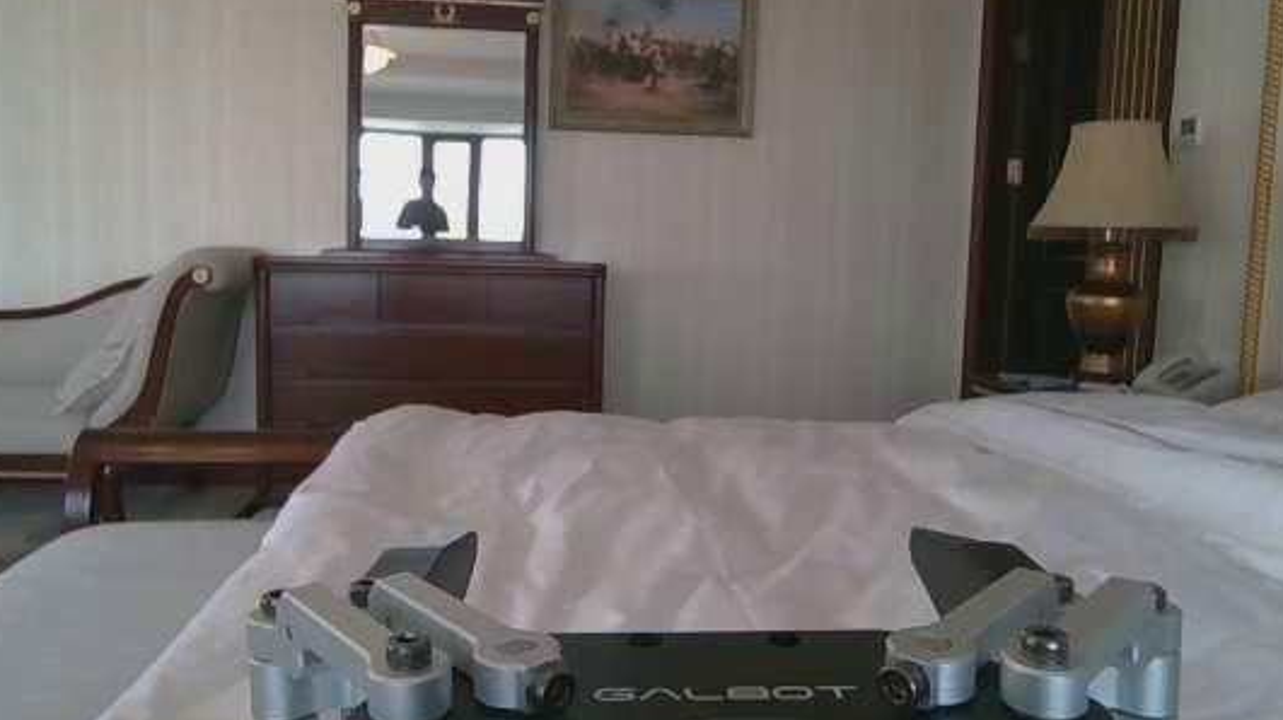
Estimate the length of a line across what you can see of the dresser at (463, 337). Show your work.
Actual size ≈ 113.8 cm
Opposite edges: (256, 344), (602, 333)
Size in the image = √((602 − 256)² + (344 − 333)²) = 346 px
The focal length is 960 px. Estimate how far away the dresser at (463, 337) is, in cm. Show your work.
Depth = focal length × actual size / size in the image = 960 × 113.8 / 346 = 315.7 cm
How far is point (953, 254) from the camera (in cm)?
397.7
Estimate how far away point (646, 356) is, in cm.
382.1
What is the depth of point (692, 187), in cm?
378.5
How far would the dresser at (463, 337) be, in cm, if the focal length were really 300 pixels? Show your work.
Depth = focal length × actual size / size in the image = 300 × 113.8 / 346 = 98.7 cm
